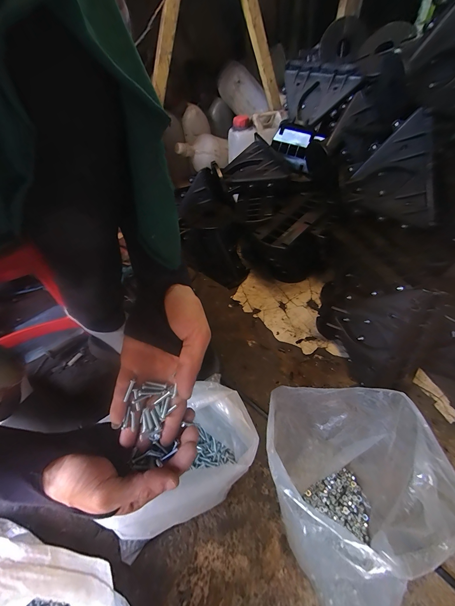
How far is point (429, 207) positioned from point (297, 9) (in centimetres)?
121.0

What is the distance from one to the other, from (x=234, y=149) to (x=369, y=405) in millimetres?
796

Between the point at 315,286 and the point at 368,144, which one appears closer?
the point at 368,144

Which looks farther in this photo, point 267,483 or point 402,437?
point 267,483

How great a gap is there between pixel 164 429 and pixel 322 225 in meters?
0.515

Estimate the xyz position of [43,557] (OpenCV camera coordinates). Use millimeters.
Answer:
(-119, 165, 171)

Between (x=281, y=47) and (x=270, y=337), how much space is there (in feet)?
3.685

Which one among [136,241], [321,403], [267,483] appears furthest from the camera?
[267,483]

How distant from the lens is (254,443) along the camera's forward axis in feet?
1.052

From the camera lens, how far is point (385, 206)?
1.880ft

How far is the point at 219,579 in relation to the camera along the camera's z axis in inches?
13.59

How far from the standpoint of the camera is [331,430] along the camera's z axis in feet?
1.027

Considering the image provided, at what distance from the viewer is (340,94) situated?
699mm

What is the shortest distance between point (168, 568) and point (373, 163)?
778 mm

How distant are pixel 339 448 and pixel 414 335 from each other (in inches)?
8.39

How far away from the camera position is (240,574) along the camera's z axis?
0.348 meters

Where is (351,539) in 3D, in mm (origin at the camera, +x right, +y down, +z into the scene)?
(87, 166, 185)

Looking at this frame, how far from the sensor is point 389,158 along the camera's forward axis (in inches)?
20.99

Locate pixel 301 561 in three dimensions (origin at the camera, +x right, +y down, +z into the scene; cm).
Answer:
(10.0, 34.7, 35.3)

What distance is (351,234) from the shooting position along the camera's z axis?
1.802 feet

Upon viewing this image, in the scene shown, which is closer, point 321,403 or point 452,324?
point 321,403

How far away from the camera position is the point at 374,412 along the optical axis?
29.0 cm

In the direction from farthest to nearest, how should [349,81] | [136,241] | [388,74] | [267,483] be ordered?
[349,81]
[388,74]
[267,483]
[136,241]
